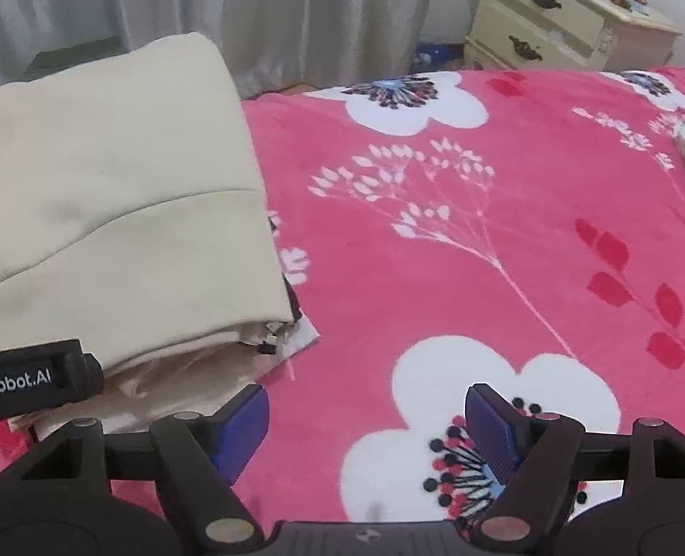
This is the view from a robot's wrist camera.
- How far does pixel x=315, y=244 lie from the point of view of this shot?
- About 418 mm from the camera.
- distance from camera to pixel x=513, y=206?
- 483 mm, roughly.
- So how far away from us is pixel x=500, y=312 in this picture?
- About 402 mm.
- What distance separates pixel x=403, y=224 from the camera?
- Depth: 444 mm.
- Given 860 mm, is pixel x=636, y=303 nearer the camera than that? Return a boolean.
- true
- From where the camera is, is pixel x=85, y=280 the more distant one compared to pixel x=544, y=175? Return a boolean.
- false
